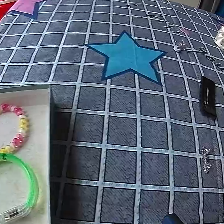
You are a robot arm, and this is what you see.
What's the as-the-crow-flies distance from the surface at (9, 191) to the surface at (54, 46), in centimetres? 23.6 cm.
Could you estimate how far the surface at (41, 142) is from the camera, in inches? 8.3 in.
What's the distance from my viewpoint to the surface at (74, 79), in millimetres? 269 mm.
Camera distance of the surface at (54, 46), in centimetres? 30.9 cm.
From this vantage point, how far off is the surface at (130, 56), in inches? 12.1 in.
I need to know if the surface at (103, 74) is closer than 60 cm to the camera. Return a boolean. True
